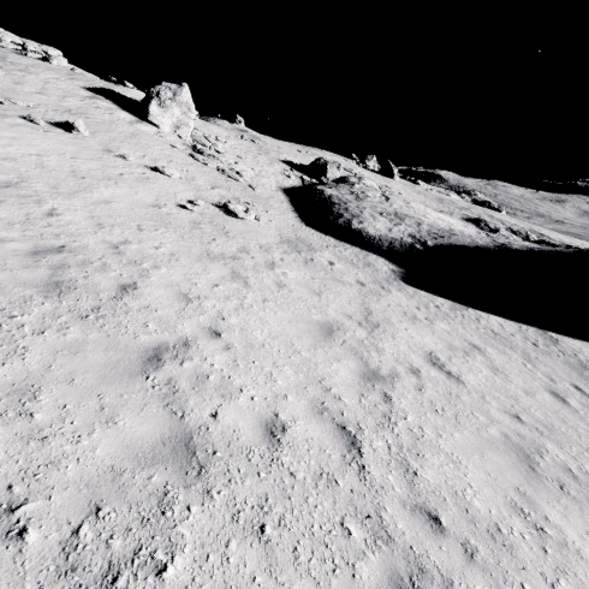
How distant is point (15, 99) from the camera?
17.8 meters

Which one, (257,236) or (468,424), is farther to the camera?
(257,236)

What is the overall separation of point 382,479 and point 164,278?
228 inches

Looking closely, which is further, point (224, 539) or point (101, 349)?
point (101, 349)

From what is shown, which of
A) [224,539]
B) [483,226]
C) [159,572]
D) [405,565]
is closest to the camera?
[159,572]

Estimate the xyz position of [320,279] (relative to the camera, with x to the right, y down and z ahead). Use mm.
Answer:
(836, -502, 12165)

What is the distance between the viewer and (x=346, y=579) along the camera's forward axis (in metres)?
3.38

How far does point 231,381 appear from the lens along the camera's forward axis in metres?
5.57

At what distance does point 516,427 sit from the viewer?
23.1 feet

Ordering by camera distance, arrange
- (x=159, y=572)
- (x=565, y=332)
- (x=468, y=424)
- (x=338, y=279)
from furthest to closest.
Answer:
(x=565, y=332) > (x=338, y=279) > (x=468, y=424) > (x=159, y=572)

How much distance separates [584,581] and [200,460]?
167 inches

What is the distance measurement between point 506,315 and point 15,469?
58.6 ft

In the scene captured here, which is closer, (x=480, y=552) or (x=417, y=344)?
(x=480, y=552)

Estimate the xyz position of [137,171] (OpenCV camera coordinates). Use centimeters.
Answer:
(-653, -518, 1597)

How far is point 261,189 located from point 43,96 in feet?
39.9

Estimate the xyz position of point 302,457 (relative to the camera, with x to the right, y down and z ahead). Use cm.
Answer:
(10, 190, 460)

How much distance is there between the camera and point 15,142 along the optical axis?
43.5 ft

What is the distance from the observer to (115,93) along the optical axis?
26.4 meters

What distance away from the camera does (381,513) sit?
417 cm

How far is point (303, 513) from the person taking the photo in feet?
12.7

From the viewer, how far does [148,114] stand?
2374 centimetres

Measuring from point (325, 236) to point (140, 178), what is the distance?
29.2ft

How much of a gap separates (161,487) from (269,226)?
46.0 ft
